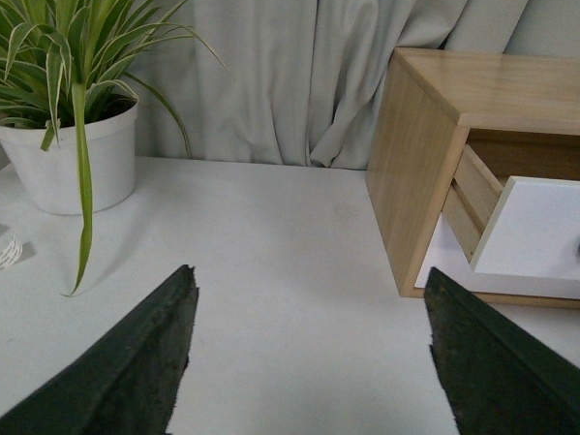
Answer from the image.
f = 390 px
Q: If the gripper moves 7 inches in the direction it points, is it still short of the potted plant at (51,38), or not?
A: Yes.
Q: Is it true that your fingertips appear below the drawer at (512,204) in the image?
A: Yes.
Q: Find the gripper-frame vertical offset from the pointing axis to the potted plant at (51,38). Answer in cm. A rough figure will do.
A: 3 up
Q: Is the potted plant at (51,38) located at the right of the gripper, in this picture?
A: No.
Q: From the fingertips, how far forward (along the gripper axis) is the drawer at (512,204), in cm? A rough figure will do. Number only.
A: 14
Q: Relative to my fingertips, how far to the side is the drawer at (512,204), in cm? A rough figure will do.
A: 15 right
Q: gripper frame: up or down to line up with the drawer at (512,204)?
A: down
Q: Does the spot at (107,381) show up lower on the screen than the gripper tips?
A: Yes.
